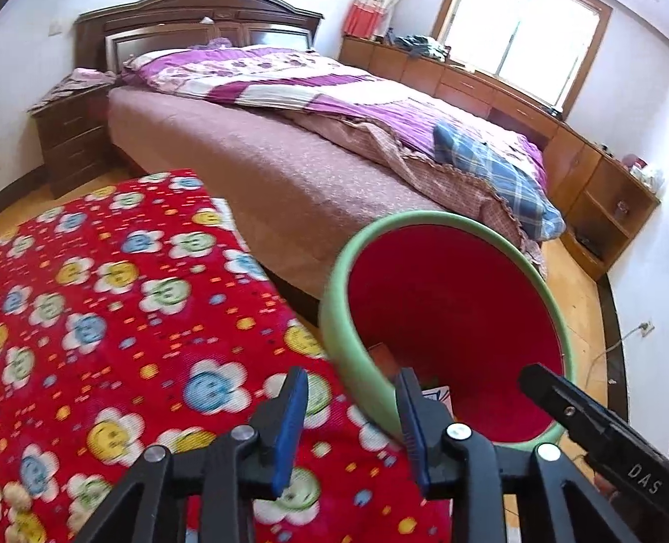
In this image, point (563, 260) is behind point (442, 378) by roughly 122.9 cm.
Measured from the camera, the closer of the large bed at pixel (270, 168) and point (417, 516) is point (417, 516).
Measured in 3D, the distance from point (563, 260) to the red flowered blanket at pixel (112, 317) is 223.2 cm.
